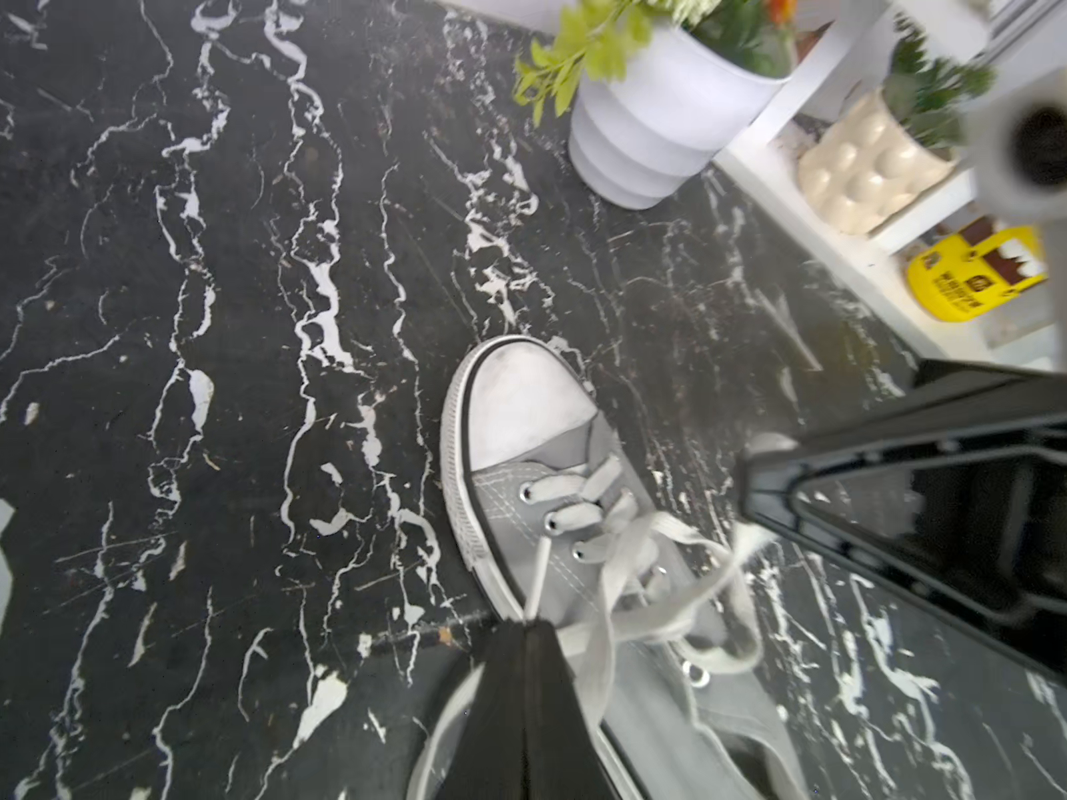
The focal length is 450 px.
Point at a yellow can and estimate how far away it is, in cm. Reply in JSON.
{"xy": [979, 268], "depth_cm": 38.1}
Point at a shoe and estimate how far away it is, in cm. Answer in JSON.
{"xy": [570, 545], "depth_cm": 19.0}
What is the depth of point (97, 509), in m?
0.164
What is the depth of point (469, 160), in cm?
30.6
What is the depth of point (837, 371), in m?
0.363
